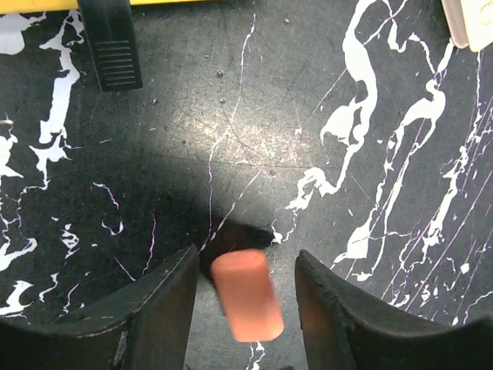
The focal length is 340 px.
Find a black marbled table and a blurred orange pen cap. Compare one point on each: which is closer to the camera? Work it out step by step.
Black marbled table: pixel (394, 218), depth ≈ 17.7 cm
Blurred orange pen cap: pixel (247, 294), depth ≈ 14.0 cm
Depths: 14.0 < 17.7
Closer: blurred orange pen cap
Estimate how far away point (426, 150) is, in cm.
17.2
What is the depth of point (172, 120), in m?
0.134
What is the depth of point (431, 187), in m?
0.179
